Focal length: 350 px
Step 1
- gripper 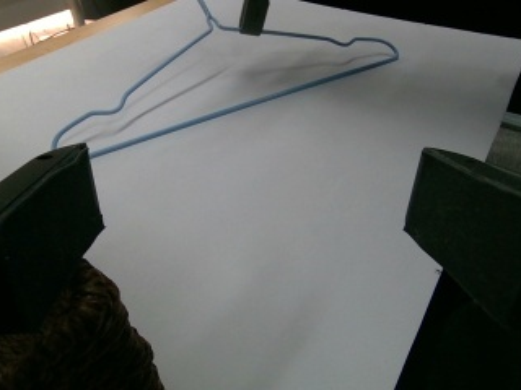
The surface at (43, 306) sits 0.068 metres from the camera.
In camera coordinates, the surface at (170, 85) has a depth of 0.387 metres.
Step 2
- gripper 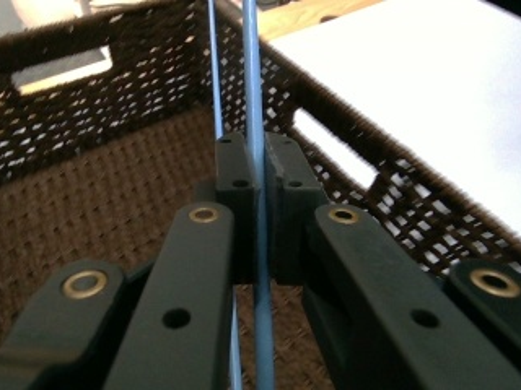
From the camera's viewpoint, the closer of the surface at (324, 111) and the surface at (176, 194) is the surface at (324, 111).
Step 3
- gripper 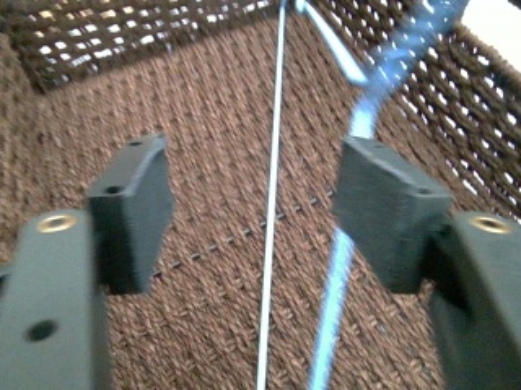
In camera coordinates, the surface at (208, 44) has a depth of 0.292 metres.
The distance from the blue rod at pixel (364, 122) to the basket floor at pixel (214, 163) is 0.112 metres.
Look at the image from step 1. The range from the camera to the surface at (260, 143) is 0.318 metres.
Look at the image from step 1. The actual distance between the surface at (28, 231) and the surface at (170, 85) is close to 0.353 metres.
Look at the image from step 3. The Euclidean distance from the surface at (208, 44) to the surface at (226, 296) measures 0.207 metres.
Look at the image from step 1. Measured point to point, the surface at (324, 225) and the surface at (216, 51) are 0.301 metres apart.
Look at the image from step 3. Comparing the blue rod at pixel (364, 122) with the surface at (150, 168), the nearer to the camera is the surface at (150, 168).
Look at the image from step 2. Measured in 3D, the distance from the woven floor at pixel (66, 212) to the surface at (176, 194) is 0.094 metres.
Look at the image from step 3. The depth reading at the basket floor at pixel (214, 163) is 0.238 metres.
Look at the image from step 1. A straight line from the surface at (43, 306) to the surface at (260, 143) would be 0.263 metres long.
